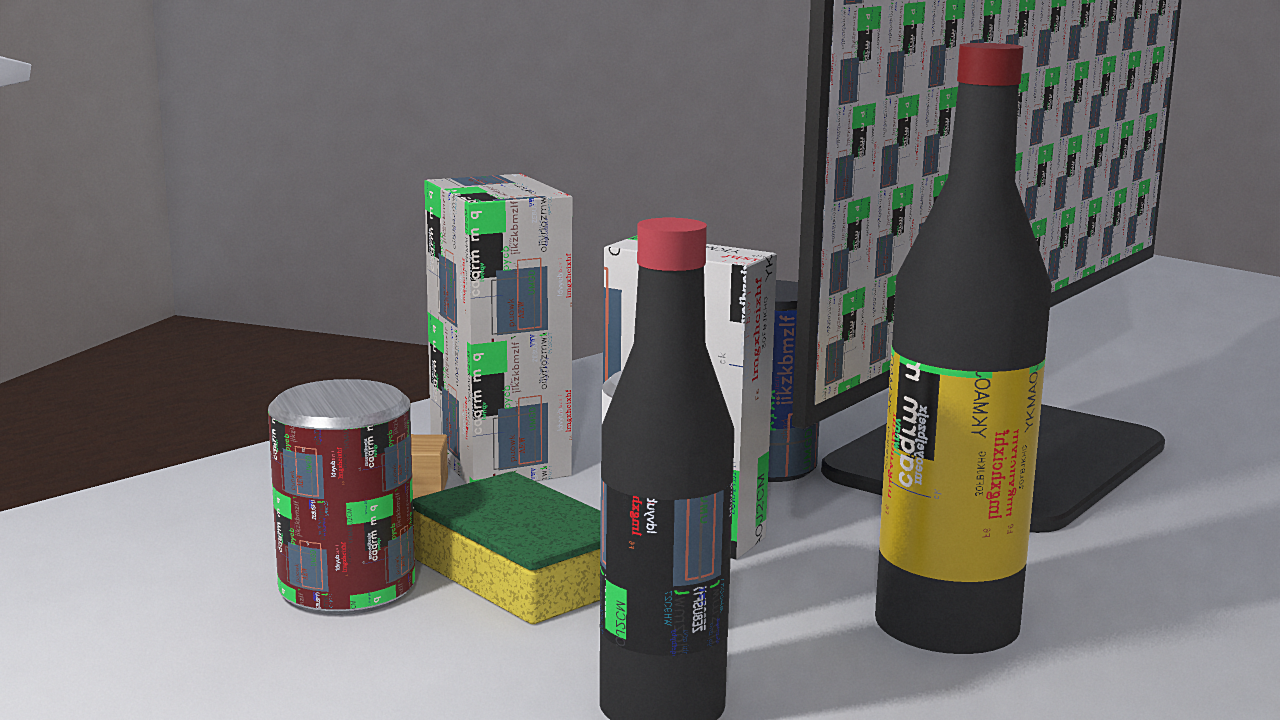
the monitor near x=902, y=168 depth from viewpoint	87 centimeters
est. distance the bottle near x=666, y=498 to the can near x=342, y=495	21 centimeters
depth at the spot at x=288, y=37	412 centimeters
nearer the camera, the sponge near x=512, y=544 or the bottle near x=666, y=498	the bottle
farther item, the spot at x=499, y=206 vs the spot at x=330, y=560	the spot at x=499, y=206
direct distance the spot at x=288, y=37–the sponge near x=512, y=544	353 centimeters
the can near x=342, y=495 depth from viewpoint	81 centimeters
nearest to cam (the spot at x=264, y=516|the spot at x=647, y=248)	the spot at x=647, y=248
